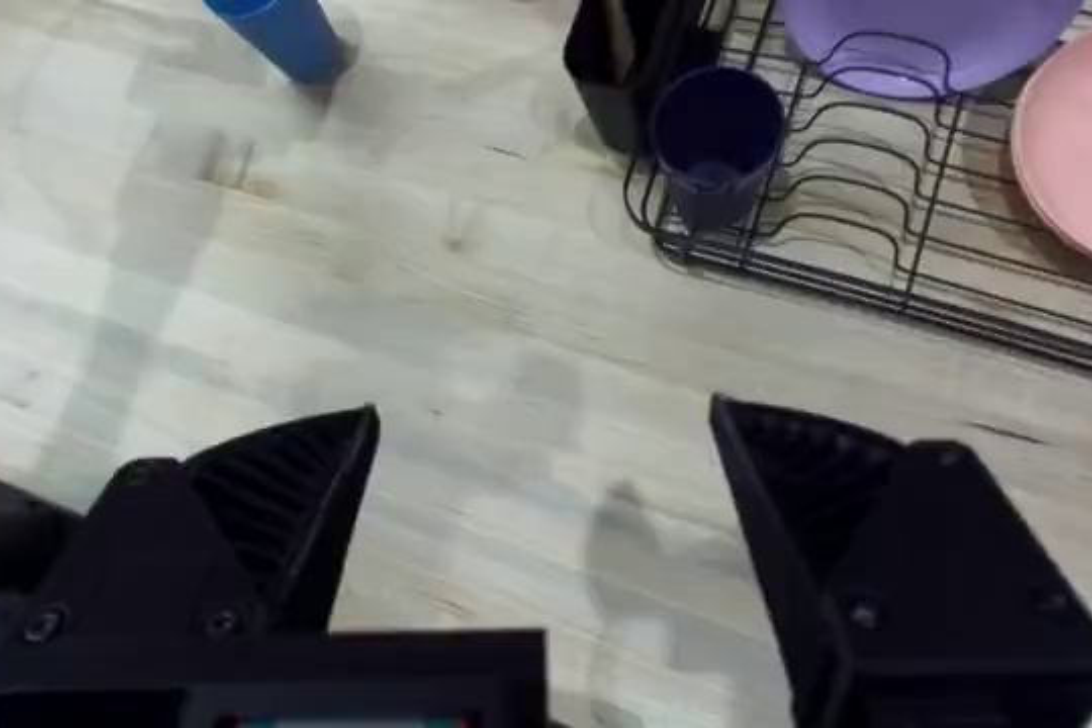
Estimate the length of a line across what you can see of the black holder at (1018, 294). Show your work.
Actual size ~ 17.1 cm
Edges: (891, 313), (951, 91)
Size in pixels = sqrt((951 - 891)**2 + (313 - 91)**2) = 230 px
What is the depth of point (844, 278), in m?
0.52
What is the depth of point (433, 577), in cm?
53.3
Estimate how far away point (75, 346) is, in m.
0.62
